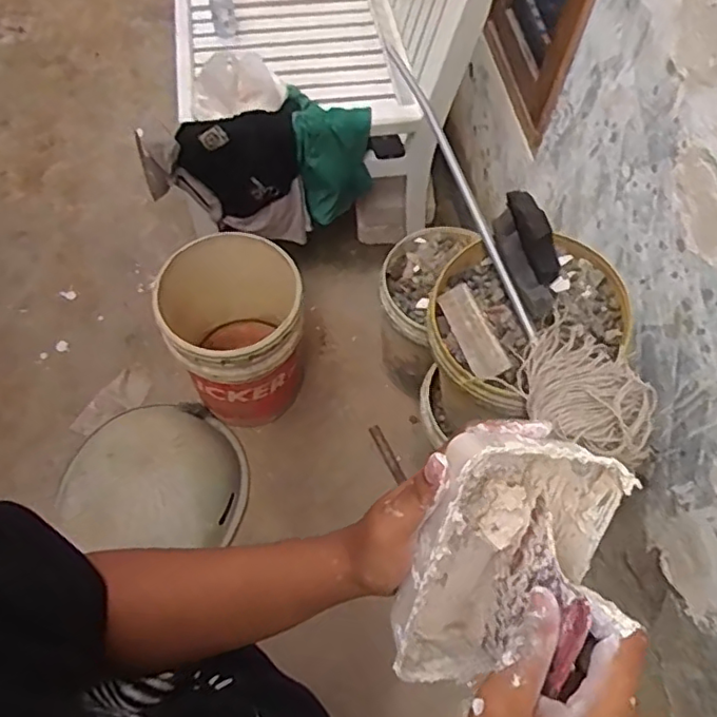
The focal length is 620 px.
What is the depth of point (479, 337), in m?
0.956
